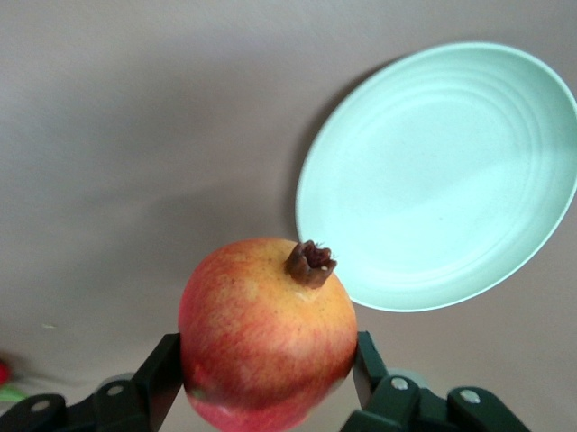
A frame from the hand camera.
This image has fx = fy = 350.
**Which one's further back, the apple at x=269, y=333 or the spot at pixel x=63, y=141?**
the spot at pixel x=63, y=141

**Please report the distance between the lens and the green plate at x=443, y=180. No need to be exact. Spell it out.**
eleven inches

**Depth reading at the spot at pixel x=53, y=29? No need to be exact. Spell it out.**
nine inches

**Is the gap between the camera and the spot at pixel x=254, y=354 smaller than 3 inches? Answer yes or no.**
no

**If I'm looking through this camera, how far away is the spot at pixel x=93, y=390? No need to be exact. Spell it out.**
fifteen inches

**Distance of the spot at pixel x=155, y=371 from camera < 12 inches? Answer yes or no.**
yes

